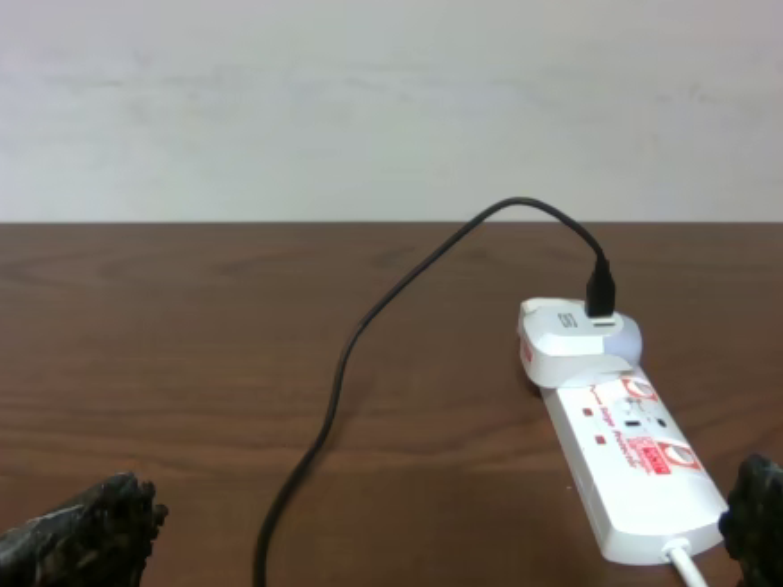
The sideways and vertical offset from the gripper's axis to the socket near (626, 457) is 103 mm to the right and 120 mm down.
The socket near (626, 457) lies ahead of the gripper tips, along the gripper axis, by 166 mm.
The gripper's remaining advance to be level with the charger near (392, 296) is 350 mm.
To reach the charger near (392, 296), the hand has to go left.
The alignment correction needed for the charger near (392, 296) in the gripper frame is 27 mm to the left and 111 mm down.
